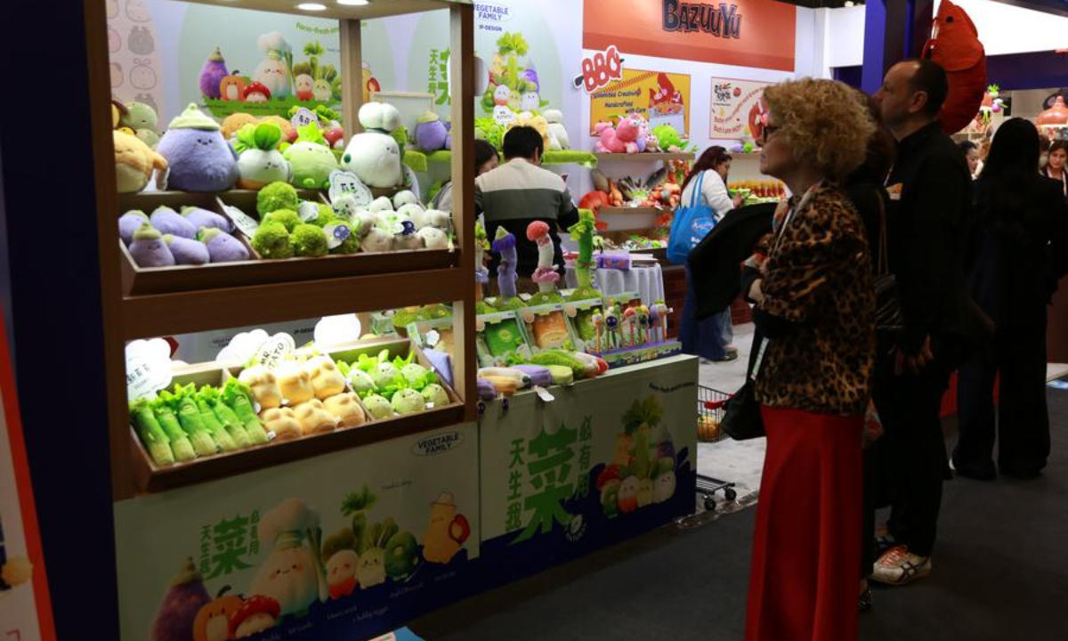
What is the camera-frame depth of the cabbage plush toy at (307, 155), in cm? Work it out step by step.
Edges: (311, 122), (311, 189)
True size across the line of sight ~ 23.0 cm
Size in the image = 189 - 122 = 67 px
Focal length ~ 1000 px
Depth = focal length * true size / size in the image = 1000 * 23.0 / 67 = 343.3 cm
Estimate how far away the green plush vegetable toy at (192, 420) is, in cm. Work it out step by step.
Edges: (177, 386), (206, 456)
True size across the line of sight ~ 22.0 cm
Size in the image = sqrt((206 - 177)**2 + (456 - 386)**2) = 76 px
Depth = focal length * true size / size in the image = 1000 * 22.0 / 76 = 289.5 cm
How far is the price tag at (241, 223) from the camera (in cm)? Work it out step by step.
Edges: (220, 205), (257, 230)
True size across the line of sight ~ 14.0 cm
Size in the image = sqrt((257 - 220)**2 + (230 - 205)**2) = 45 px
Depth = focal length * true size / size in the image = 1000 * 14.0 / 45 = 311.1 cm
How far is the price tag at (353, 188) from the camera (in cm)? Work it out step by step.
Edges: (328, 196), (373, 196)
True size across the line of sight ~ 15.6 cm
Size in the image = 373 - 328 = 45 px
Depth = focal length * true size / size in the image = 1000 * 15.6 / 45 = 346.7 cm
